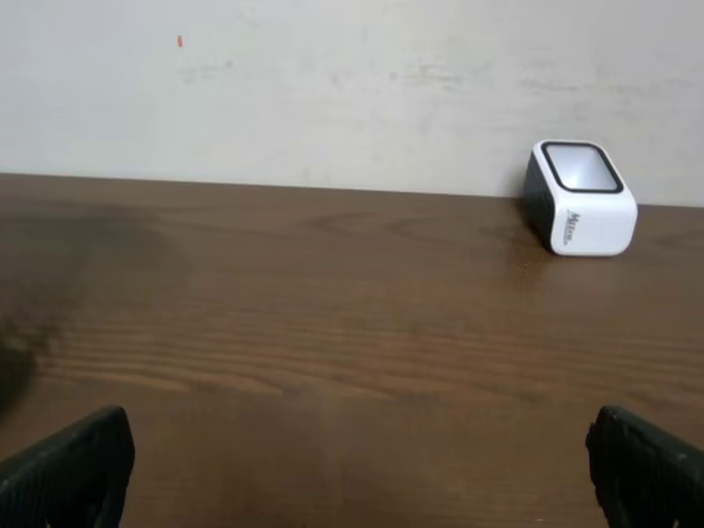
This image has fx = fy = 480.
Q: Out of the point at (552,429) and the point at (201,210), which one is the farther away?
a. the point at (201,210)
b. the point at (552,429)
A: a
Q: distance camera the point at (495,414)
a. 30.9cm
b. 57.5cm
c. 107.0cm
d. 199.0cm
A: a
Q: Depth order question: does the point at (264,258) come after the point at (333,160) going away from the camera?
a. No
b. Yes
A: a
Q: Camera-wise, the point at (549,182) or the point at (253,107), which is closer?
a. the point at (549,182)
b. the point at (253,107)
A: a
